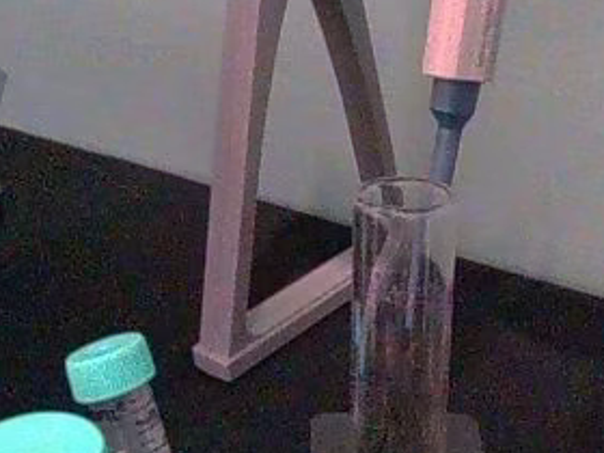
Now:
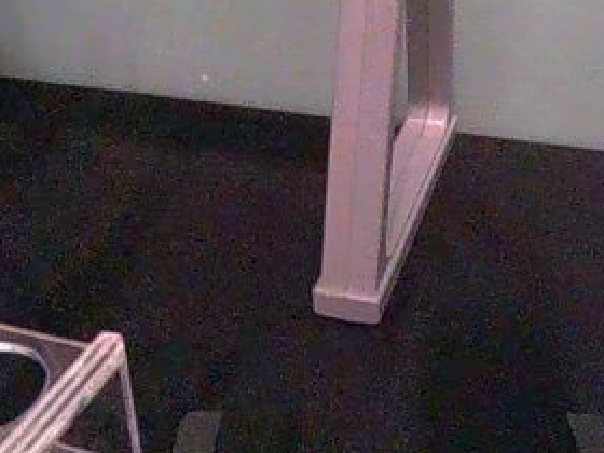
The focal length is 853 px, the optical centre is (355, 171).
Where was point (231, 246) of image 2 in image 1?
out of view
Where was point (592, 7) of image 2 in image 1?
out of view
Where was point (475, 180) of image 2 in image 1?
out of view
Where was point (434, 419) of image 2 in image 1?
out of view
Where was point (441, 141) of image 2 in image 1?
out of view
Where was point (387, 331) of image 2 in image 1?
out of view
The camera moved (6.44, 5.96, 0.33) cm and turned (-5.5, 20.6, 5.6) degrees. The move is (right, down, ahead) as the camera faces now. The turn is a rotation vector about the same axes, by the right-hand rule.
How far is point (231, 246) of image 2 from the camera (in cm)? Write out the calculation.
In image 1: out of view, so can't triangulate
Depth: about 35.6 cm
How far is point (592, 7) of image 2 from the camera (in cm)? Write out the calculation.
In image 1: out of view, so can't triangulate
Depth: about 41.6 cm
